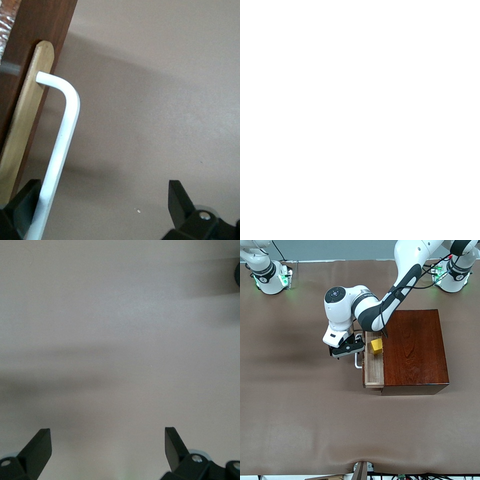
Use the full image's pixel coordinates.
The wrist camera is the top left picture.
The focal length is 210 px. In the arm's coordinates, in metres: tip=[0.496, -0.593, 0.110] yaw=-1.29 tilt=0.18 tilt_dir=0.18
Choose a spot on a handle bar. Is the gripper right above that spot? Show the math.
Handle bar: at (64, 141)
Spot straight below the gripper: (110, 165)
Offset right in the picture ≈ -0.024 m
Offset up in the picture ≈ 0.040 m
Picture right, in the arm's axes = (cos(yaw), sin(yaw)) = (cos(-1.29), sin(-1.29)) = (0.277, -0.961)
Picture up, in the arm's axes = (-sin(yaw), cos(yaw)) = (0.961, 0.277)
Move = offset right × picture right + offset up × picture up = -0.024 × (0.277, -0.961) + 0.040 × (0.961, 0.277) = (0.032, 0.034) m
New position = tip + move = (0.496, -0.593) + (0.032, 0.034) = (0.528, -0.559) m
Length of the move = √(0.032² + 0.034²) = 0.047 m
Lined up (within 0.02 m)? 0.047 ≥ 0.02, so no
